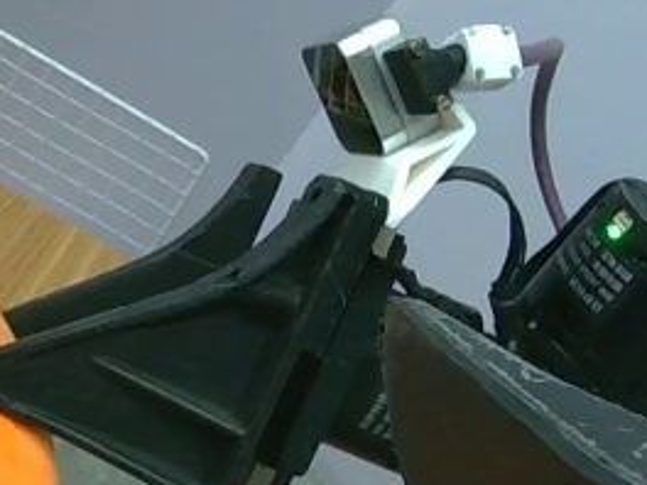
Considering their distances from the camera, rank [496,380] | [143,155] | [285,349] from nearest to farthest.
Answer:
1. [496,380]
2. [285,349]
3. [143,155]

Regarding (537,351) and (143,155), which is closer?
(537,351)

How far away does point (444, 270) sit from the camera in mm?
1090

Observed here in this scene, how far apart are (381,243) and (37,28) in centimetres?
67.8

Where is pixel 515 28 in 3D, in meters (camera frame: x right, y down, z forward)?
(0.197, -0.226, 1.046)

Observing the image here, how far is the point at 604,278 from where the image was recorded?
31.0 centimetres

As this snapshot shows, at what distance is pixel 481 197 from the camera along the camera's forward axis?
1.066 meters

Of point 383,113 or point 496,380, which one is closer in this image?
point 496,380

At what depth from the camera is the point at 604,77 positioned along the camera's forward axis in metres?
0.985

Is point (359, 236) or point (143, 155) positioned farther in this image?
point (143, 155)

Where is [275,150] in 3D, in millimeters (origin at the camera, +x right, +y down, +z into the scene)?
(-62, -116, 1211)

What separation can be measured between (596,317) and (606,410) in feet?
0.693

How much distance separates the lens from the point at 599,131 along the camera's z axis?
0.987 m

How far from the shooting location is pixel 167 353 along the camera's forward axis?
10.70 inches

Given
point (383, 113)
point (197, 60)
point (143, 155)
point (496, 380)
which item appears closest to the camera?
point (496, 380)

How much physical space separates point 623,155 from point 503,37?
70.3 centimetres

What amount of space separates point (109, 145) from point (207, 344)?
0.195 meters

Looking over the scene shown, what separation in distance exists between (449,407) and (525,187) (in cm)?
93.3

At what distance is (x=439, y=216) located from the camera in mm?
1098

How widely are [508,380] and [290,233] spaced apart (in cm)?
16.5

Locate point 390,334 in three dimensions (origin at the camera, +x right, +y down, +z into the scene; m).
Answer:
(0.010, 0.014, 0.150)

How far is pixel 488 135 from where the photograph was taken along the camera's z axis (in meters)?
1.060

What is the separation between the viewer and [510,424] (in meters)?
0.102
